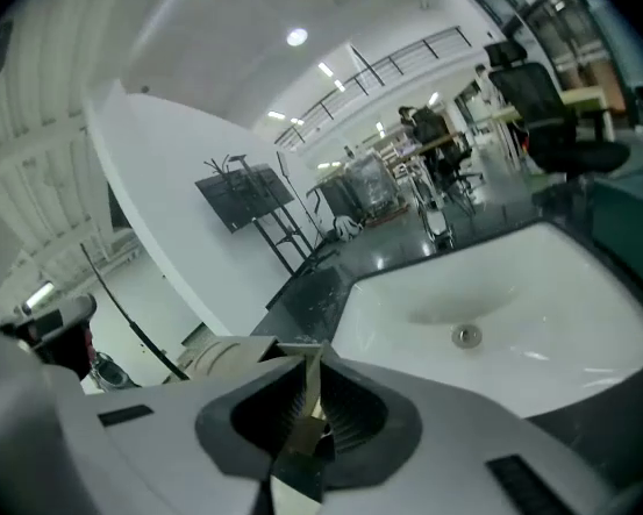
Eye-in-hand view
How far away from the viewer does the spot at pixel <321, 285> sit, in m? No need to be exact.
0.5 m
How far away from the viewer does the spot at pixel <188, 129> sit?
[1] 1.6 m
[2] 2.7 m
[1]
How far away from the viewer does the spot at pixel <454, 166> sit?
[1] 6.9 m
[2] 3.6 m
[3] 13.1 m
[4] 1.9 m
[4]
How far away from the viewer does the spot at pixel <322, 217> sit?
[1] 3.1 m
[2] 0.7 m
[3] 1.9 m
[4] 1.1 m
[1]
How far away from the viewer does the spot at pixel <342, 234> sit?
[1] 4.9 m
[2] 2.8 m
[2]
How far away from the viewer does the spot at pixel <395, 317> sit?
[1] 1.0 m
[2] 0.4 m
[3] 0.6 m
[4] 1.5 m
[2]
